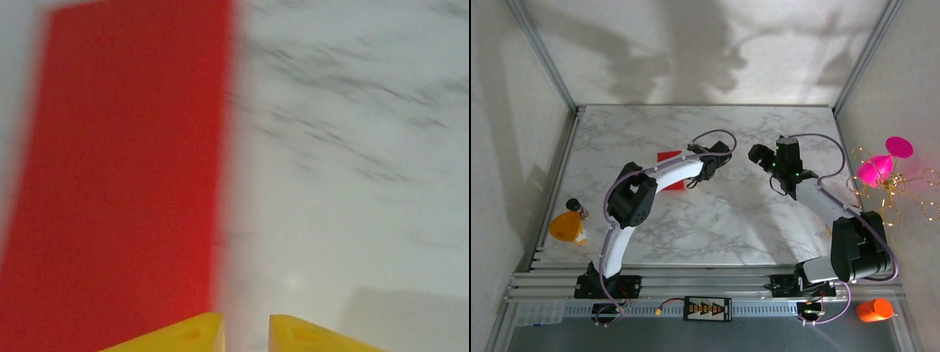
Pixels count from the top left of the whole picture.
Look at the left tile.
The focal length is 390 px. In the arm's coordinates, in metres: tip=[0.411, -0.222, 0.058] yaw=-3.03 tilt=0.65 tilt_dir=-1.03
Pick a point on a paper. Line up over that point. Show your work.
Paper: pixel (117, 177)
Where the gripper would land: (284, 307)
Gap right in the picture ~ -0.071 m
Gap up in the picture ~ 0.049 m
Picture right, in the arm's axes = (cos(yaw), sin(yaw)) = (cos(-3.03), sin(-3.03)) = (-0.994, -0.111)
Picture up, in the arm's axes = (-sin(yaw), cos(yaw)) = (0.111, -0.994)
Move = gap right * picture right + gap up * picture up = -0.071 * (-0.994, -0.111) + 0.049 * (0.111, -0.994) = (0.076, -0.041) m
New position = tip + move = (0.411, -0.222) + (0.076, -0.041) = (0.487, -0.263) m
Length of the move = sqrt(0.076**2 + (-0.041)**2) = 0.086 m
Lined up before the move (within 0.02 m)? 0.086 >= 0.02, so no
